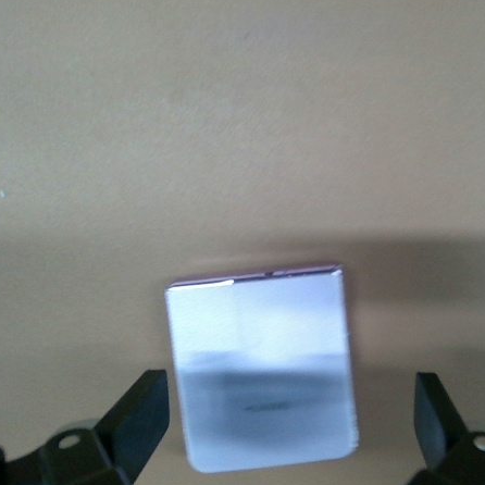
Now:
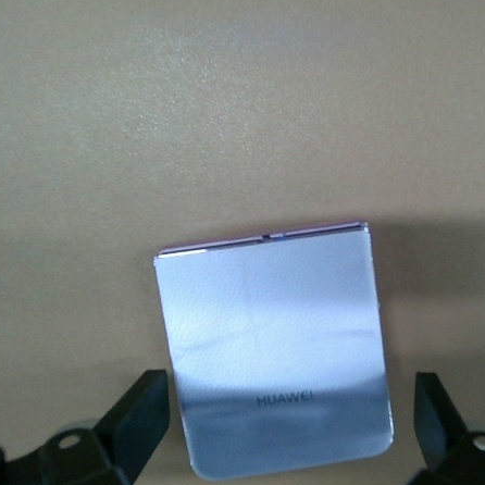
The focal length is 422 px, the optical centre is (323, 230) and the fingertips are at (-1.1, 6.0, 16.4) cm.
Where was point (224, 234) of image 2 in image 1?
[222, 270]
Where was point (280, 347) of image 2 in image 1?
[264, 366]
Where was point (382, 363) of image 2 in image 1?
[347, 382]
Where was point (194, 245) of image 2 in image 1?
[197, 279]
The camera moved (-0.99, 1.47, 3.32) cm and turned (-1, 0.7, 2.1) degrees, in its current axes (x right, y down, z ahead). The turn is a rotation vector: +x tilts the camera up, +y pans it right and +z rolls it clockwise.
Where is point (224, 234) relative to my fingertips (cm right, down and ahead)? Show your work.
Same point in image 1: (222, 270)
Lens distortion: small
With the camera's turn undone = (222, 270) rotated by (1, -0.7, -2.1) degrees = (218, 266)
Disparity in y = 266 - 234 = 32 px
Pixels from centre = 266 - 230 = 36 px
Depth = (focal length × move down - pixels from centre × move ahead) / disparity = (422 × 1.47 - 36 × 3.32) / 32 = (620.34 - 119.52) / 32 = 500.82 / 32 = 15.7 cm
Right of the camera = (x - centre x) × depth / focal length = (224 - 323) × 15.7 / 422 = -3.7 cm
Down from the camera = (y - centre y) × depth / focal length = (234 - 230) × 15.7 / 422 = 0.1 cm
From the fingertips = (right, down, depth) - fingertips = (-3.7, 0.1, 15.7) - (-1.1, 6.0, 16.4) = (-2.6, -5.9, -0.7) cm
Between the fingers? no
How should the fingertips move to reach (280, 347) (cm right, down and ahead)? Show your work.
Same point in image 1: (264, 366)
Lens distortion: small
With the camera's turn undone = (264, 366) rotated by (1, -0.7, -2.1) degrees = (264, 360)
Disparity in x = 264 - 280 = -16 px
Pixels from centre = 264 - 323 = -59 px
Depth = (focal length × move right - pixels from centre × move ahead) / disparity = (422 × (-0.99) - (-59) × 3.32) / (-16) = (-417.78 - (-195.88)) / (-16) = -221.9 / (-16) = 13.9 cm
Right of the camera = (x - centre x) × depth / focal length = (280 - 323) × 13.9 / 422 = -1.4 cm
Down from the camera = (y - centre y) × depth / focal length = (347 - 230) × 13.9 / 422 = 3.9 cm
From the fingertips = (right, down, depth) - fingertips = (-1.4, 3.9, 13.9) - (-1.1, 6.0, 16.4) = (-0.3, -2.1, -2.5) cm
Between the fingers? no
